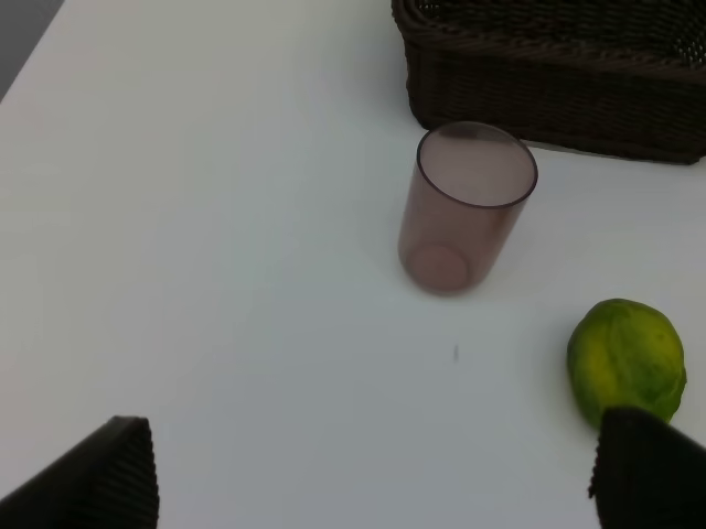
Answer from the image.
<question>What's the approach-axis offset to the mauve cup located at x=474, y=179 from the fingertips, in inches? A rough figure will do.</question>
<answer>It's 12 inches.</answer>
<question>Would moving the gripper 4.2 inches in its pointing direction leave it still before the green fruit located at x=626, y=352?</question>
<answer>Yes.</answer>
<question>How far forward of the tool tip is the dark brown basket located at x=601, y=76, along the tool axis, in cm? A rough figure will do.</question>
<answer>Around 37 centimeters forward.</answer>
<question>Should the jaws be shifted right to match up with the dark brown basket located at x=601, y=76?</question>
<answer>Yes.</answer>
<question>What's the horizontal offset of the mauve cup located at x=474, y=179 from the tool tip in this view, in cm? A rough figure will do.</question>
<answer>Just about 7 centimeters right.</answer>
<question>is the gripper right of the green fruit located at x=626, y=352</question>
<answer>No.</answer>
